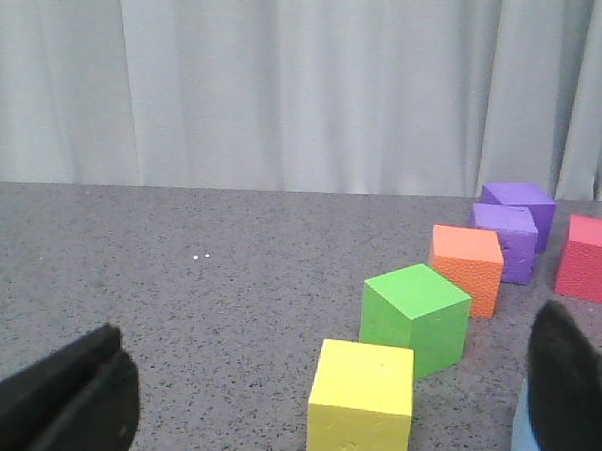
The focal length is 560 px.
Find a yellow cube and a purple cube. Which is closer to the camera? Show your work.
Yellow cube: at (360, 402), depth ≈ 32.3 cm
Purple cube: at (524, 194), depth ≈ 61.5 cm
Comparison: 32.3 < 61.5
Answer: yellow cube
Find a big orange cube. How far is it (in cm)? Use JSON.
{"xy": [466, 256], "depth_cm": 48.7}
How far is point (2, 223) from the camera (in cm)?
62.6
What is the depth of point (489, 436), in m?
0.39
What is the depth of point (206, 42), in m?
0.66
